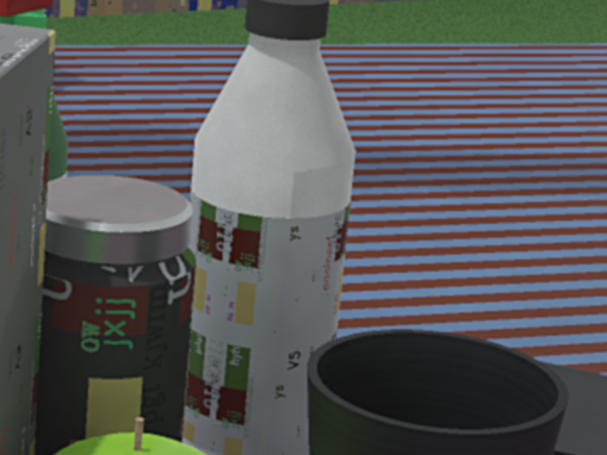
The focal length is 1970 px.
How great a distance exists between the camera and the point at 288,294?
72.2 centimetres

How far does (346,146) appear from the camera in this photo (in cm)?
72.4

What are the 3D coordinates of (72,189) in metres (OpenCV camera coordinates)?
(-0.079, -0.013, 0.669)

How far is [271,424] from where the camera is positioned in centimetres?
73.8

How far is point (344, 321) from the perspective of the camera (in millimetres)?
928

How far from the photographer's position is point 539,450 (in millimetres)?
582

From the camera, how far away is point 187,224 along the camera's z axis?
657mm

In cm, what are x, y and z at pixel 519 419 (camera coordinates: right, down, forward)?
(6.8, 6.1, 62.6)

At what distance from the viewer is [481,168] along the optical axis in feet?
3.901

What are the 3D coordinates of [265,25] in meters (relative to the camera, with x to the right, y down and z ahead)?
(-0.014, -0.072, 0.706)

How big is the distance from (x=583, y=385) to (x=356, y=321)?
11.6 cm

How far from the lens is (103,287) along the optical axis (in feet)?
2.102

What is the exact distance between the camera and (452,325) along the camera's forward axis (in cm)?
93.5
